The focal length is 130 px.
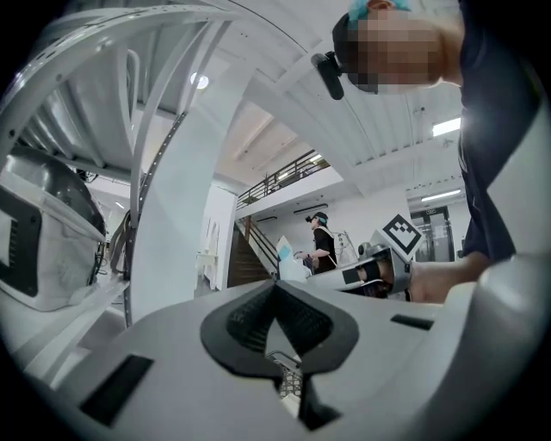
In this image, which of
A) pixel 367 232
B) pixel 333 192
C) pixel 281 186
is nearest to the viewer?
pixel 367 232

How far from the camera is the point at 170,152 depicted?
1.237 ft

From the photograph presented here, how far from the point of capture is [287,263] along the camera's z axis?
0.181 metres

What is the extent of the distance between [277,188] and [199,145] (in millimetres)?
3957

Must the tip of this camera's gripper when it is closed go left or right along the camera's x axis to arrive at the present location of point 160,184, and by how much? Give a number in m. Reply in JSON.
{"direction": "left", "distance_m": 0.400}

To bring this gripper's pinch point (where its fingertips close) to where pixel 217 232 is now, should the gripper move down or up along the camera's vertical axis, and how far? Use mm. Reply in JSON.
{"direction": "down", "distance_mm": 282}

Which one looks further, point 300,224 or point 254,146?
point 254,146

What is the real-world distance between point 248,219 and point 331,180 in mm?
3330

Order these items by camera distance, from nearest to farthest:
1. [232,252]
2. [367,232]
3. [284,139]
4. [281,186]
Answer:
[232,252] < [367,232] < [281,186] < [284,139]

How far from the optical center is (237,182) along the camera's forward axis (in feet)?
20.615

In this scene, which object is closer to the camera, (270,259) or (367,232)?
(367,232)

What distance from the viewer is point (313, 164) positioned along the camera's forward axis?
11.112 feet

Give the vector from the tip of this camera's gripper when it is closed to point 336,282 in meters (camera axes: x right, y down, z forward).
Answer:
(0.073, 0.031, 0.043)

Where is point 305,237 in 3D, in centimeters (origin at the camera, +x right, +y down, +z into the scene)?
(96.4, 58.4, 403.9)

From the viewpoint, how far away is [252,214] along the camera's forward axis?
468.6cm

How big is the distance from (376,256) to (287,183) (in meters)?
4.020

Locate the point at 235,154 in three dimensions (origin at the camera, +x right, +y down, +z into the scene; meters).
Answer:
(-1.856, -3.040, 5.614)

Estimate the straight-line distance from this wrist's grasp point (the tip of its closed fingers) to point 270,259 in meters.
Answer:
3.705

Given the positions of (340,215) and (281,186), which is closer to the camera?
(340,215)

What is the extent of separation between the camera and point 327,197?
11.836 feet

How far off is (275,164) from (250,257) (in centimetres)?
406.5

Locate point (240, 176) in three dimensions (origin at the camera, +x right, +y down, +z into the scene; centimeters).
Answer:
(-168.3, -211.0, 609.4)

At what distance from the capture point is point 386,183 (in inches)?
101.53

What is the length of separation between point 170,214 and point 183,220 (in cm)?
4.8

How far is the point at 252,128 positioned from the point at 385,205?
508.6 centimetres

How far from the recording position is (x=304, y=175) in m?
3.576

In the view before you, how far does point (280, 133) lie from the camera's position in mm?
4465
